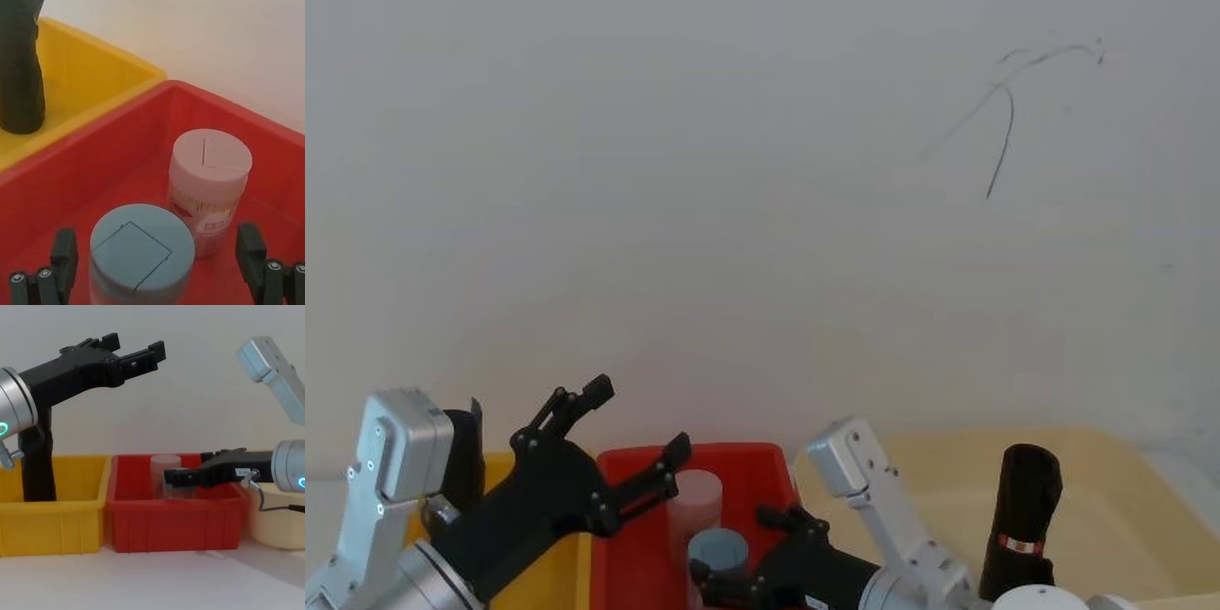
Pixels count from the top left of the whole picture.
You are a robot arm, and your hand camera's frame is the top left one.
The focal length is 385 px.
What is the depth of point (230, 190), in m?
0.223
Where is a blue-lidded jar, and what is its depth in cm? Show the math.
Pixel: (140, 261)
Edges: (91, 259), (194, 259)
Size in pixels = 194 − 91 = 103 px
True size ≈ 4.6 cm
Distance = focal length × true size / size in pixels = 385 × 4.6 / 103 = 17.2 cm
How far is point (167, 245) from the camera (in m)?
0.176
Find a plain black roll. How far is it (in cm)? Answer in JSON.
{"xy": [16, 33], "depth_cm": 29.7}
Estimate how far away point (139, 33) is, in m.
0.429
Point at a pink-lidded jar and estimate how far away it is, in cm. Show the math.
Pixel: (209, 180)
Edges: (169, 179), (237, 202)
Size in pixels = √((237 − 169)² + (202 − 179)²) = 72 px
True size ≈ 4.4 cm
Distance = focal length × true size / size in pixels = 385 × 4.4 / 72 = 23.5 cm
